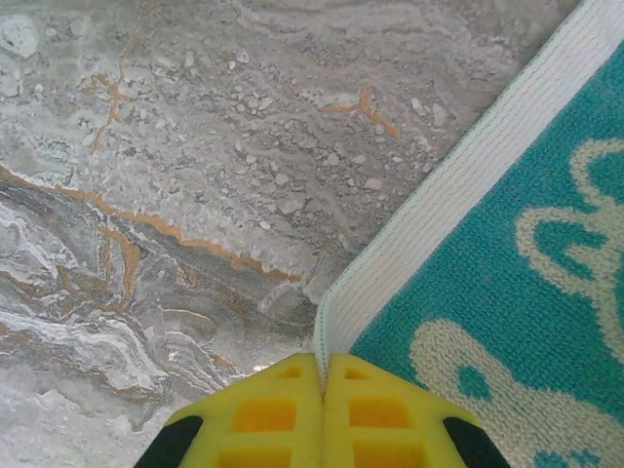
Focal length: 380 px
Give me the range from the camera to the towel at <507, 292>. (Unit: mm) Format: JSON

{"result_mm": 101}

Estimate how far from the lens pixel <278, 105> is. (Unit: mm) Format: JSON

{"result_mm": 99}

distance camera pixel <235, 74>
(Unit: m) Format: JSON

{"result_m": 0.098}

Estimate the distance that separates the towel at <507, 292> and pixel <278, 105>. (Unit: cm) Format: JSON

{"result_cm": 7.8}

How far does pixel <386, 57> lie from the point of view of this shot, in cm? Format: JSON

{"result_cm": 9.5}

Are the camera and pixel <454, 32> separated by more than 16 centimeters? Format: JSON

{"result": false}

